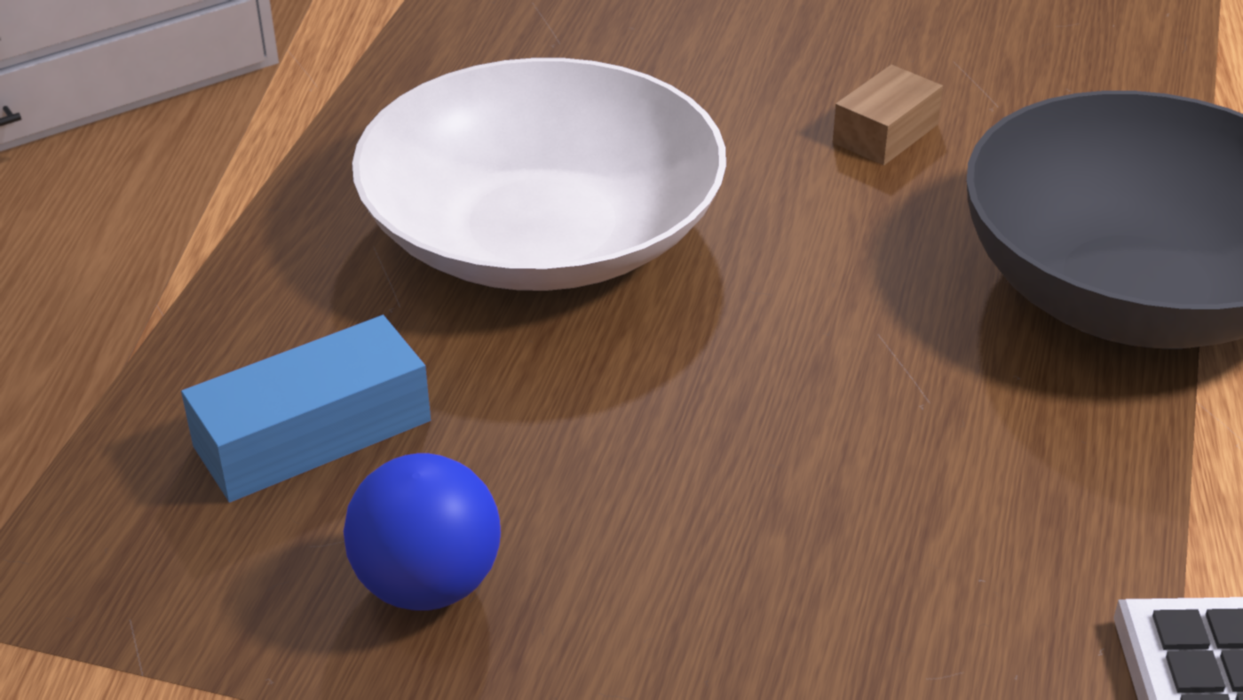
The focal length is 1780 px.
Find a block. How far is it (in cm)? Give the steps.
Position in the image: (887, 114)
Edge pixels: (843, 147), (930, 81)
Span in pixels = √((930 − 843)² + (147 − 81)²) = 109 px
Real span ≈ 5.6 cm
Distance = focal length × real span ÷ span in pixels = 1780 × 5.6 ÷ 109 = 91.4 cm
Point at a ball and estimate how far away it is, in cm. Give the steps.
Position in the image: (422, 531)
Edge pixels: (344, 532), (500, 532)
Span in pixels = 500 − 344 = 156 px
Real span ≈ 5.5 cm
Distance = focal length × real span ÷ span in pixels = 1780 × 5.5 ÷ 156 = 62.8 cm
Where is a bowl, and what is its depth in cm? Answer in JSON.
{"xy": [1118, 214], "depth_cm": 83.3}
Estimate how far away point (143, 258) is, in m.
2.237
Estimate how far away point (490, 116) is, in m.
0.875
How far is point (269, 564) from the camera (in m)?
0.675
